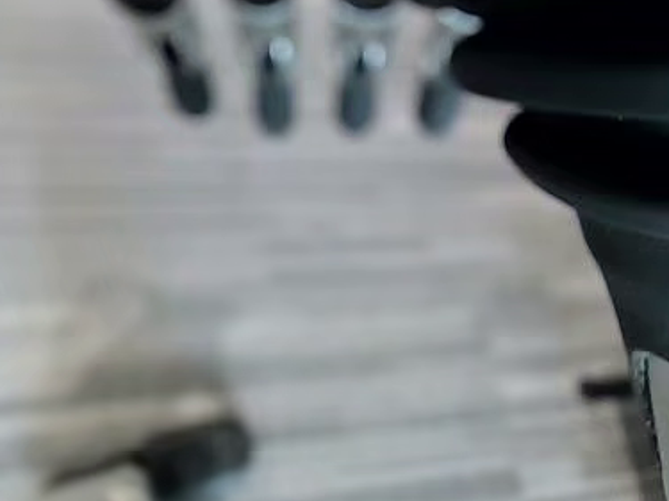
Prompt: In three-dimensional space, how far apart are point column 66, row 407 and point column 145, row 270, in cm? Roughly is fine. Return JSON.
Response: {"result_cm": 14}

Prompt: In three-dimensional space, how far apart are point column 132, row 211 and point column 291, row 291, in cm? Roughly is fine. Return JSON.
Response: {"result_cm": 18}

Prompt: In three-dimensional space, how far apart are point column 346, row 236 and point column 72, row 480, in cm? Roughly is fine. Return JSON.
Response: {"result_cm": 34}

